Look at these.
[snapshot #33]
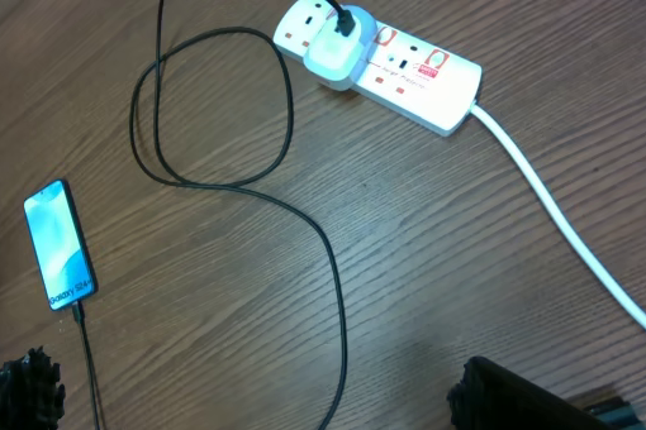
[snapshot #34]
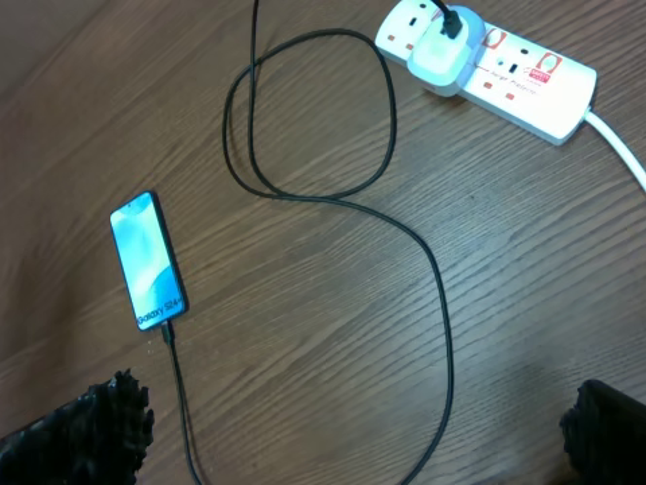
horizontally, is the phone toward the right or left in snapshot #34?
Left.
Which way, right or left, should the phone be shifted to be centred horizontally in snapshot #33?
Right.
